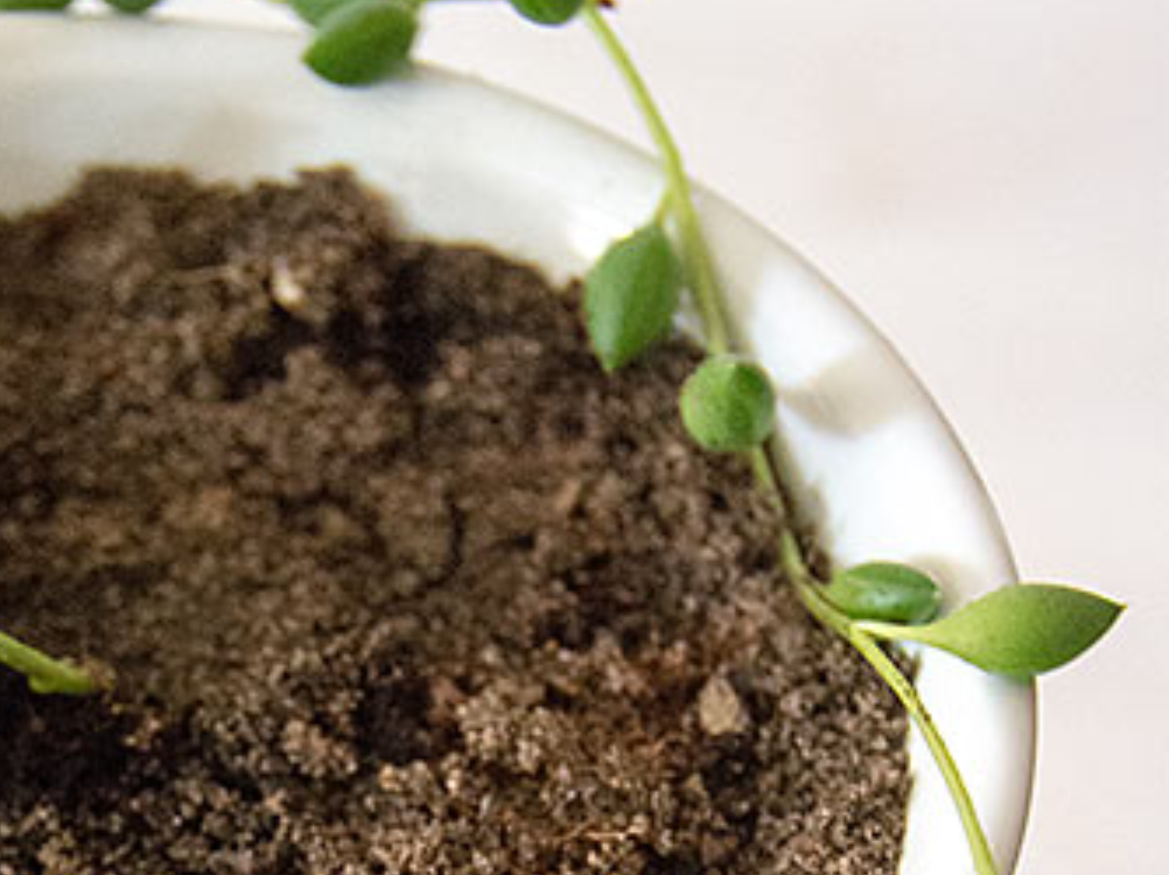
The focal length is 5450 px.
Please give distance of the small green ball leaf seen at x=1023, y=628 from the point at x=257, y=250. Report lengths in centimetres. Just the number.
8.0
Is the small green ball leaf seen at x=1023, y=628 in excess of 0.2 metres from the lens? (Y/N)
Y.
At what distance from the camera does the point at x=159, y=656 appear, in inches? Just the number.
15.1
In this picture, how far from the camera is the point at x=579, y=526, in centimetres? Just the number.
39.5
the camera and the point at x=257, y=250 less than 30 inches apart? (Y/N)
Y.
